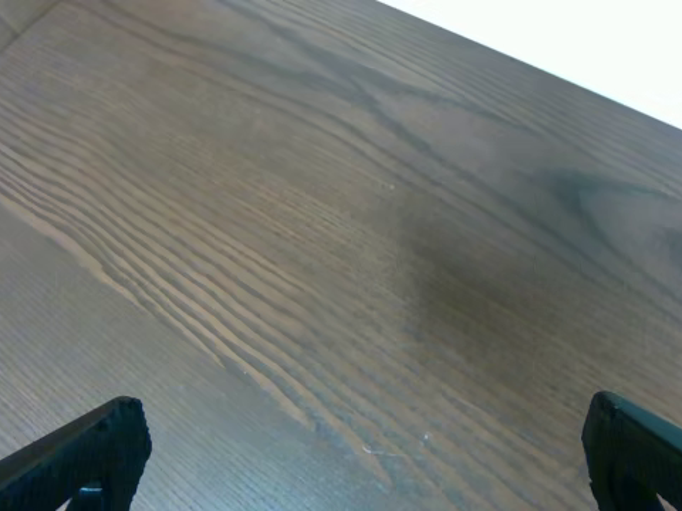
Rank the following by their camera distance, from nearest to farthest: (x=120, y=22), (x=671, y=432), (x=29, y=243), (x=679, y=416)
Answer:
(x=671, y=432) < (x=679, y=416) < (x=29, y=243) < (x=120, y=22)

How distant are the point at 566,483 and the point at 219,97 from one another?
40.0cm

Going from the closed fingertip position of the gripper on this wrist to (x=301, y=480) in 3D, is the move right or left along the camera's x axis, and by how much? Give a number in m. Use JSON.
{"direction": "left", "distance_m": 0.026}

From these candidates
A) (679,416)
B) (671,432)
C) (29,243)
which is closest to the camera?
(671,432)

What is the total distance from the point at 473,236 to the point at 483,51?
0.600 feet

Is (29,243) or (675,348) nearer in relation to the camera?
(675,348)

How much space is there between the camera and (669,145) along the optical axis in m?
0.360

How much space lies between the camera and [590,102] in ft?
1.247

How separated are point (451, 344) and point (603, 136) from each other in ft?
0.707

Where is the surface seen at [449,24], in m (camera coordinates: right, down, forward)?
(0.100, -0.211, 0.418)

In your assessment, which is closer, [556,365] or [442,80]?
[556,365]

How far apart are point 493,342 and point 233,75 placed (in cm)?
32.1

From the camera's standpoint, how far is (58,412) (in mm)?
320

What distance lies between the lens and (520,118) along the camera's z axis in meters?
0.380

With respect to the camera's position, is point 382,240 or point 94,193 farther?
point 94,193

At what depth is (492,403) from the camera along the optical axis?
11.78 inches

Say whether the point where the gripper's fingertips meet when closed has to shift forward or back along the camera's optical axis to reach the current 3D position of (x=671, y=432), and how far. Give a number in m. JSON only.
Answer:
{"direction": "back", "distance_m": 0.025}

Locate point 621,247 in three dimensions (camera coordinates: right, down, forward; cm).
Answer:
(20.6, -0.6, 33.1)

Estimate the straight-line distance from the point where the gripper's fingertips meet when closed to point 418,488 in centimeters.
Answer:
22.4

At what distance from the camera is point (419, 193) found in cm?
36.2

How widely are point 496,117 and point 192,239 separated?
268mm

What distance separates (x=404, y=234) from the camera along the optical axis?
35.0cm

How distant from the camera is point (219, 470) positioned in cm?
29.8

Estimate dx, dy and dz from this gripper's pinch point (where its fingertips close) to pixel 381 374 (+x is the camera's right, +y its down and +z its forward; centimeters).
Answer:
(2.6, 4.6, 21.7)

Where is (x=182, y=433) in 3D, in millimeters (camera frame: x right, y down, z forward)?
(-105, 119, 309)

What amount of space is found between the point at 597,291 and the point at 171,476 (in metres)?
0.315

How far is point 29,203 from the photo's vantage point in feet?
1.274
